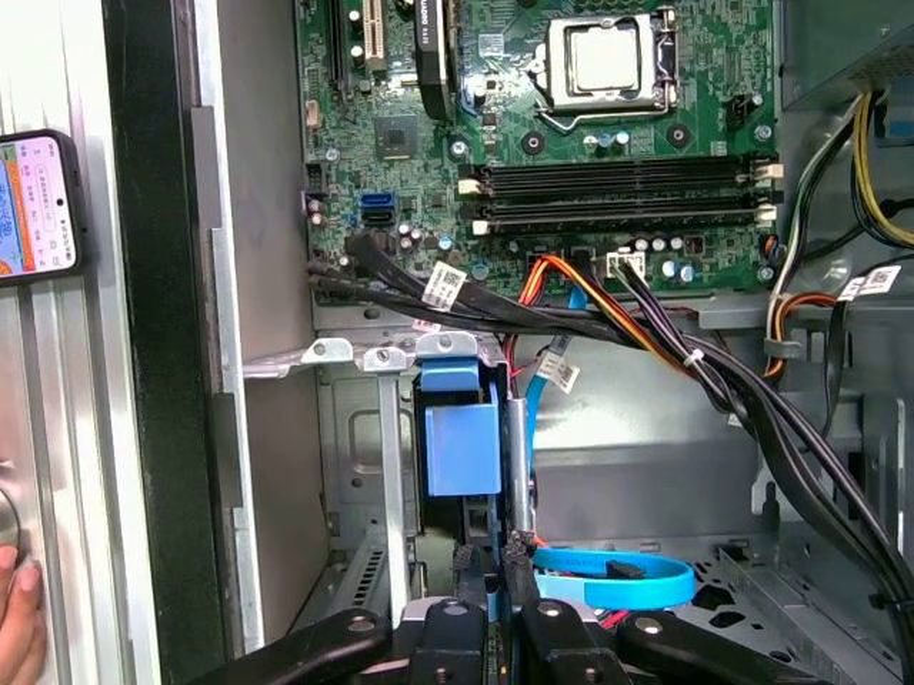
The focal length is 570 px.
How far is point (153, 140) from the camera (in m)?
0.143
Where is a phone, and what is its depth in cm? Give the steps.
Position in the image: (39, 167)
Endpoints: (42, 130), (42, 278)
Apparent size = 278 - 130 = 148 px
Real size ≈ 8.1 cm
Distance from the camera = focal length × real size / apparent size = 570 × 8.1 / 148 = 31.2 cm
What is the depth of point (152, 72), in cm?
14.1
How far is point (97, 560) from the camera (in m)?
0.335
